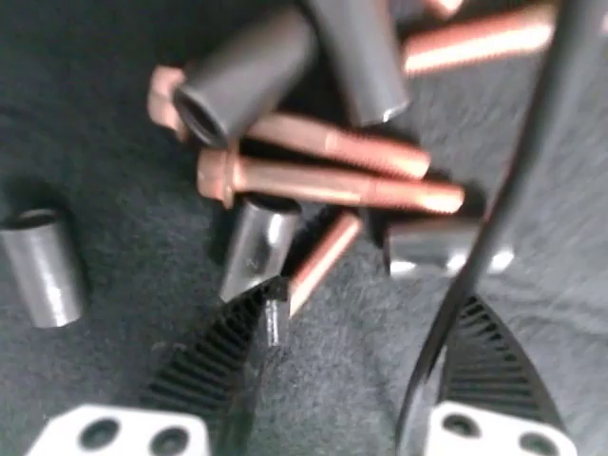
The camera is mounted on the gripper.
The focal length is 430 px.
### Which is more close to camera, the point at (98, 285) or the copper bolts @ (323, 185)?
the copper bolts @ (323, 185)

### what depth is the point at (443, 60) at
12.6 cm

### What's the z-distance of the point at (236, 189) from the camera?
14.0 cm

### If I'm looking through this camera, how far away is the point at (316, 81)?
13.4 cm

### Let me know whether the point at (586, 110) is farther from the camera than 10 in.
no

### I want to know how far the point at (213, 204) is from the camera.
15.3 cm

